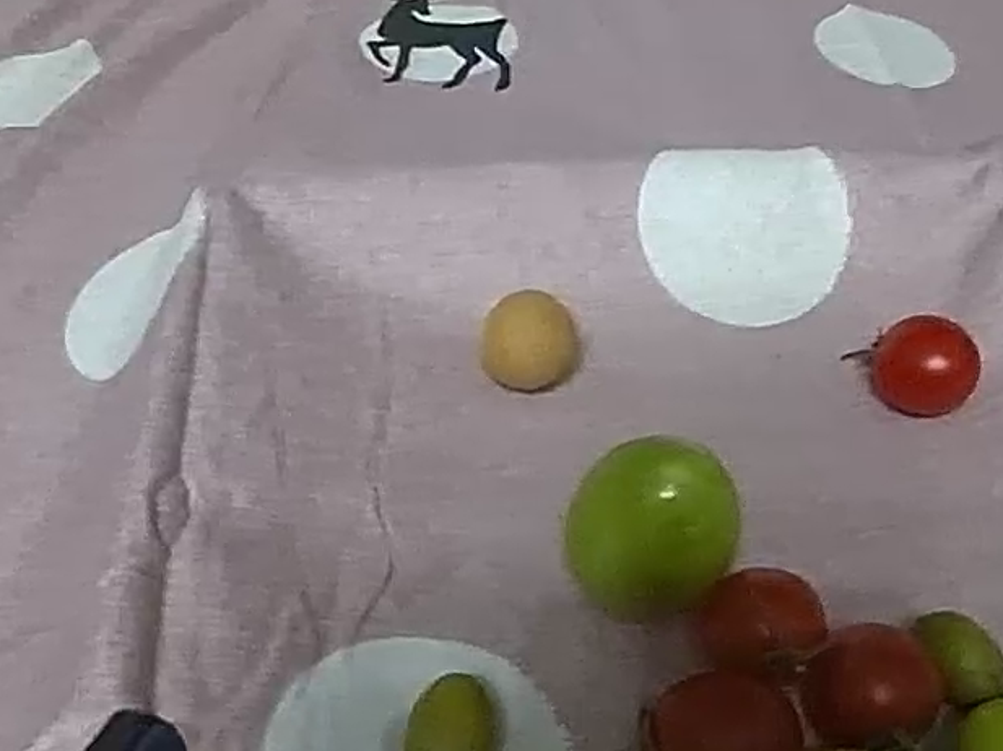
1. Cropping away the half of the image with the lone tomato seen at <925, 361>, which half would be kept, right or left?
left
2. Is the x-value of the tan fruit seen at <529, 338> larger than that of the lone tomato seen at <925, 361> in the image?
no
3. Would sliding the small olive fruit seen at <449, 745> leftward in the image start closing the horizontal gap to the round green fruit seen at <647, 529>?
no
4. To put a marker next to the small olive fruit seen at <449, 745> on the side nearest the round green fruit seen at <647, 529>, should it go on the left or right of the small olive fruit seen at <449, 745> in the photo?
right
